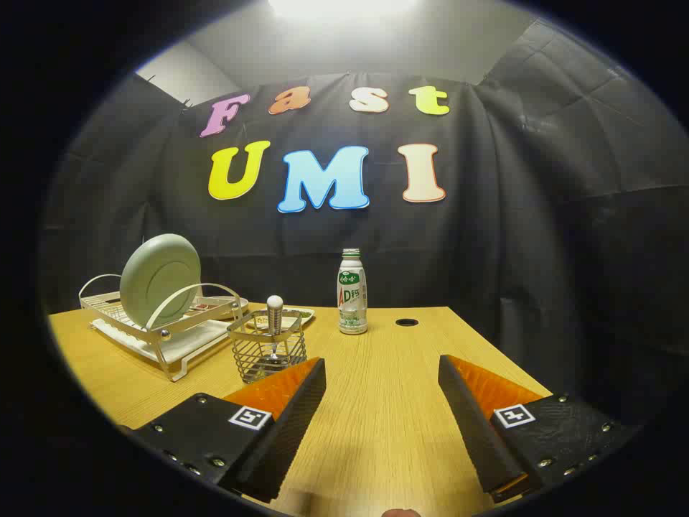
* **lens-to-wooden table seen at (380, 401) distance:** 0.210 m.
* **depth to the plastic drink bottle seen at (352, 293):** 0.462 m.
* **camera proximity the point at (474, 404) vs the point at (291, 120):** The point at (474, 404).
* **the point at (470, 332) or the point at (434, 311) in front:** The point at (470, 332).
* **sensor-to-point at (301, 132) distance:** 0.857 m.
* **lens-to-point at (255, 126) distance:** 0.884 m.
